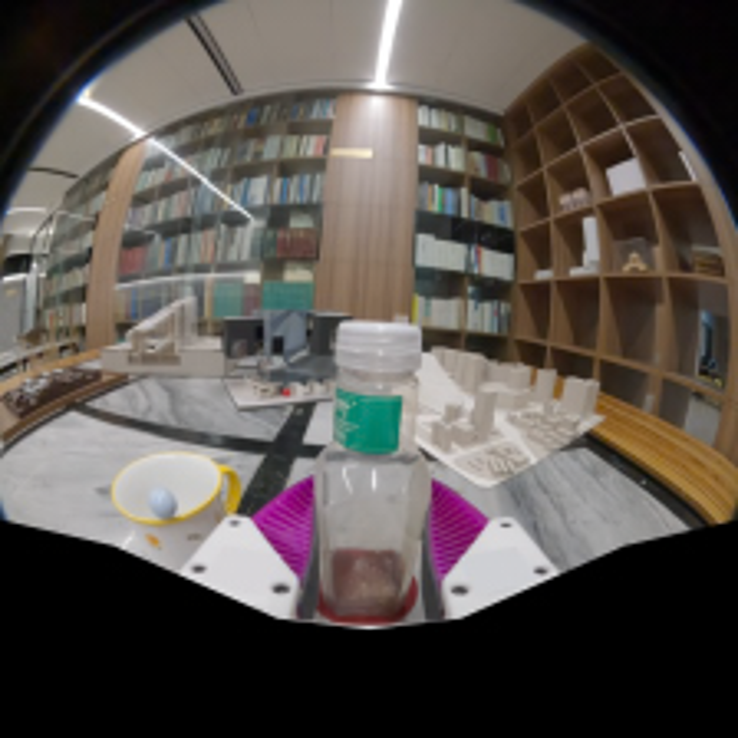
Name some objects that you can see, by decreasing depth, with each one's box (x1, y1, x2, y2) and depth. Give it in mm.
1. white architectural city model: [415, 349, 603, 488], 479 mm
2. white yellow mug: [112, 451, 241, 570], 189 mm
3. light blue egg: [148, 488, 178, 521], 119 mm

